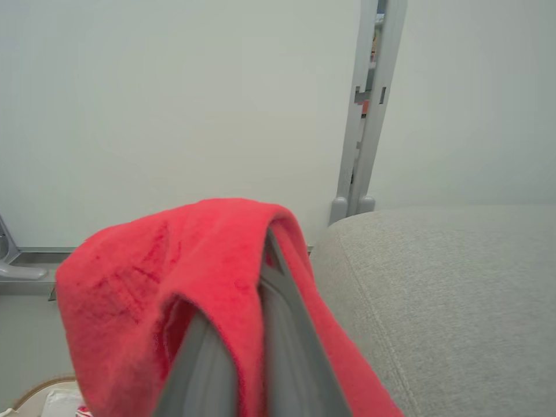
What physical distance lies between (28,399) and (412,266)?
0.568 m

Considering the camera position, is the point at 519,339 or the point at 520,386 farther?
the point at 519,339

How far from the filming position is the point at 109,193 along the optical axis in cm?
70.4

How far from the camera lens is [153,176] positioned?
2.271ft

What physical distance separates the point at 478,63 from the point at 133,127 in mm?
764

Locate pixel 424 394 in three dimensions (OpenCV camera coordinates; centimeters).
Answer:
(12.1, 15.4, 24.7)

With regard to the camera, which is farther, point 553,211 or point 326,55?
point 326,55

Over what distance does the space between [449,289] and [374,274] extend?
3.04 inches

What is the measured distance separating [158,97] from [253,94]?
0.211m

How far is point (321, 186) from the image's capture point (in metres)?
0.745

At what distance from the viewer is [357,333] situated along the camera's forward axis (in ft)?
1.062

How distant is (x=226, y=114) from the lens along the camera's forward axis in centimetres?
63.7

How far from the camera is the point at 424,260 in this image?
0.366 metres

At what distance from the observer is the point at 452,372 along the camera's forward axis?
0.253 meters

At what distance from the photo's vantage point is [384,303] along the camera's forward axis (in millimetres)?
329

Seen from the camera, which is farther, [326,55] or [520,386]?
[326,55]

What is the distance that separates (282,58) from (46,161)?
629 mm

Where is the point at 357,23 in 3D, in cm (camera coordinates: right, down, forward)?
(15.7, -36.7, 57.7)

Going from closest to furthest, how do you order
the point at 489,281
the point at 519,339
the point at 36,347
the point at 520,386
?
the point at 520,386 < the point at 519,339 < the point at 489,281 < the point at 36,347

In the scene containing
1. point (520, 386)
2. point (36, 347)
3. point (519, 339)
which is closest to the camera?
point (520, 386)

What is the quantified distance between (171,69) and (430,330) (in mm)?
628

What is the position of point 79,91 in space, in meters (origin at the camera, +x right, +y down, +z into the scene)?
(-0.442, -0.264, 0.577)

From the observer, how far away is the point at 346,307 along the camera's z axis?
0.357 m
